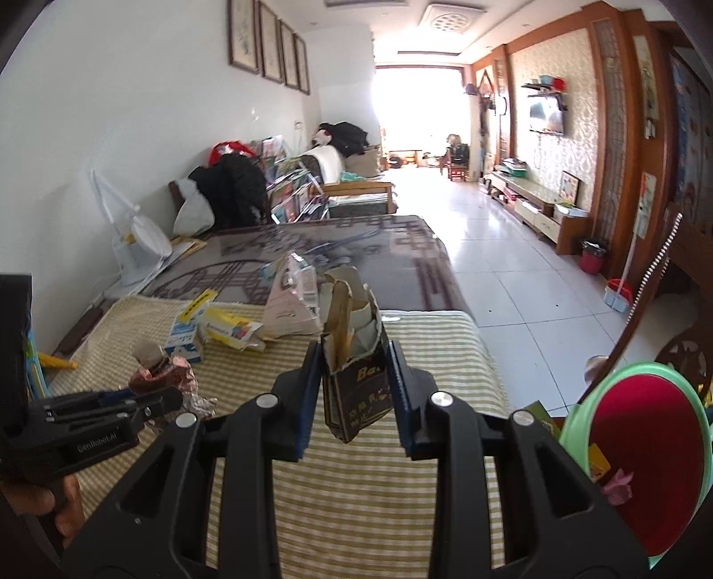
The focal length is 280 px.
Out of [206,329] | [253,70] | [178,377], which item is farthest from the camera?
[253,70]

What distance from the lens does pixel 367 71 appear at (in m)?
2.78

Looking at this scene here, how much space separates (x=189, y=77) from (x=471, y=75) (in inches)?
195.93

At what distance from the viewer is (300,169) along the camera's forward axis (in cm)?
189.2

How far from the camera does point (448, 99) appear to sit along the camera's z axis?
13.238 feet

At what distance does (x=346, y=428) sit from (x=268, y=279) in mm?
407

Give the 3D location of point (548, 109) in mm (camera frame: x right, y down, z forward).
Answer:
(2092, -1850, 1972)

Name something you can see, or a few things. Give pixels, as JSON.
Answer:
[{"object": "red bin", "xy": [646, 468]}]

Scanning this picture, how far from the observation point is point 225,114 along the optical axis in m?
1.16

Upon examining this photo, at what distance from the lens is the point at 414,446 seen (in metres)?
0.06

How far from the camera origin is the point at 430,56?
133.90 inches

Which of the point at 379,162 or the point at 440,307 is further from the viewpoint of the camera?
the point at 379,162

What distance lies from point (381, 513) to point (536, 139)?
3.70 m

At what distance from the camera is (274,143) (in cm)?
160.1

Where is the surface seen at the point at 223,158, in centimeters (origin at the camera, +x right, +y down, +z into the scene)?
(-52.2, -48.4, 92.3)

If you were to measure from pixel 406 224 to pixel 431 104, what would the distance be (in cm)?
476.3

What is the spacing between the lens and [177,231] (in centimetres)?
76.8

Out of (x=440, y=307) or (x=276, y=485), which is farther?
(x=440, y=307)
